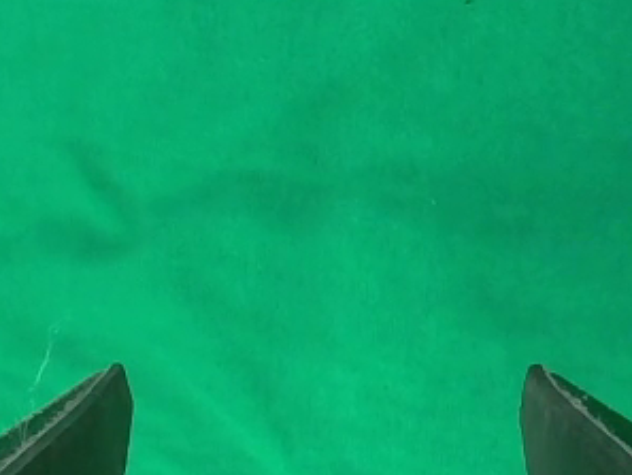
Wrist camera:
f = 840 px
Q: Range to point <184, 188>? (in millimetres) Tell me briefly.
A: The z-distance from the camera to point <184, 188> is 246 mm.
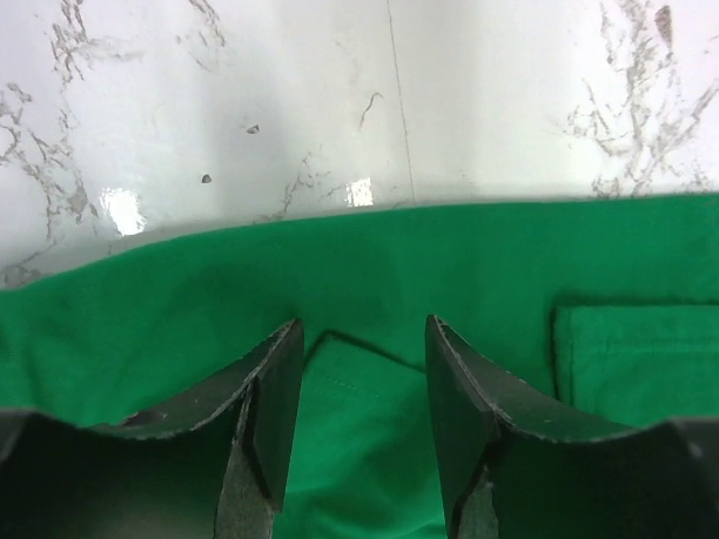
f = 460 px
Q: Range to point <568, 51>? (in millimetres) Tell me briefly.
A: The z-distance from the camera to point <568, 51> is 171 mm.
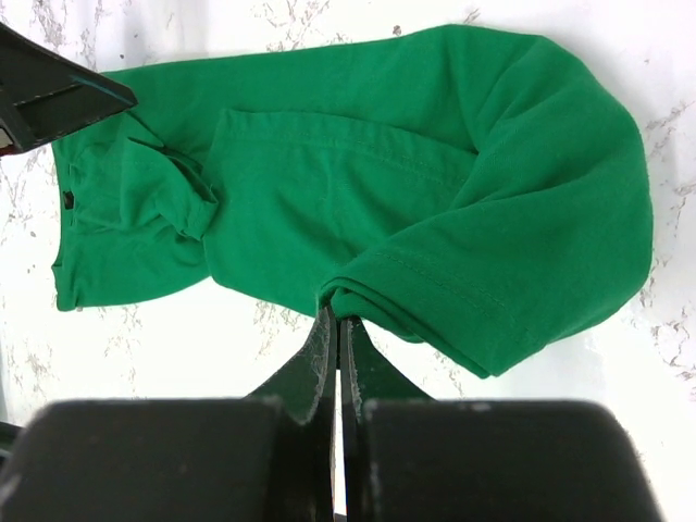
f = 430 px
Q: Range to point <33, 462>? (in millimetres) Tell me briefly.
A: The z-distance from the camera to point <33, 462> is 31 mm.
